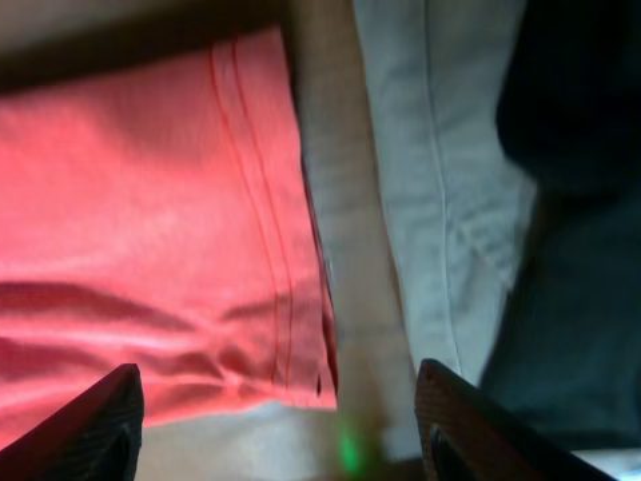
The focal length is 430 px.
the spot at pixel (80, 99) depth from viewpoint: 5 inches
viewer distance to the spot at pixel (116, 42): 5 inches
the spot at pixel (381, 414) vs the spot at pixel (497, 175) farther: The spot at pixel (381, 414)
